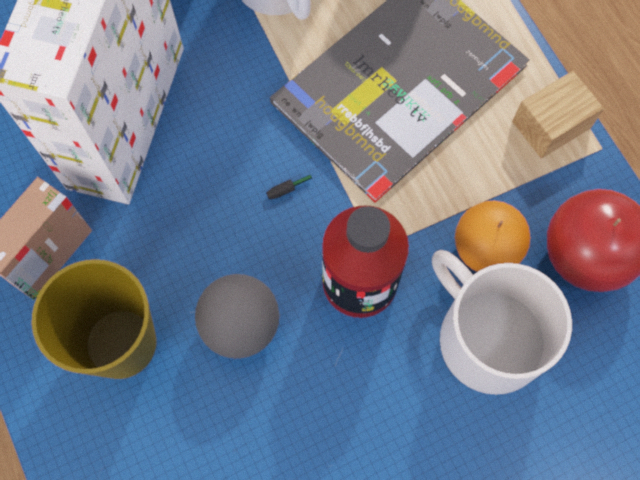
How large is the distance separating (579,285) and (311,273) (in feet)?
0.72

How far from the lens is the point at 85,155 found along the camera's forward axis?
0.65 metres

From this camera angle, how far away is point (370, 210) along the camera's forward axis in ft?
1.95

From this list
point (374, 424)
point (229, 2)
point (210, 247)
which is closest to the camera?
point (374, 424)

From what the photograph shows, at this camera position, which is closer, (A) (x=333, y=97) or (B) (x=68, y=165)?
(B) (x=68, y=165)

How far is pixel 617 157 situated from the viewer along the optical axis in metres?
0.76

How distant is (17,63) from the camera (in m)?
0.57

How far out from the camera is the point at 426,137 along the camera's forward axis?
75.0 cm

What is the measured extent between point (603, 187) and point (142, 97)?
1.326 ft

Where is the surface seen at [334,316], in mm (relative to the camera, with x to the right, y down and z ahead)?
(12, 64, 711)

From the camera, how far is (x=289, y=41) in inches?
31.27

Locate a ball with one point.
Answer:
(237, 316)

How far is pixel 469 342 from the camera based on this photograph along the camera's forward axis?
0.70 metres

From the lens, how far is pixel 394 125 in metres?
0.75

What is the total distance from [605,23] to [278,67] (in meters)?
0.94

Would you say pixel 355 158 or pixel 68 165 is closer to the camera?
pixel 68 165

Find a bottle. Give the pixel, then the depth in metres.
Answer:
(363,260), 0.606 metres

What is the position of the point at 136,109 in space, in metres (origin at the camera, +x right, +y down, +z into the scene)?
(-0.151, -0.107, 0.703)

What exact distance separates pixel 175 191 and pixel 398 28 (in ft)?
0.83
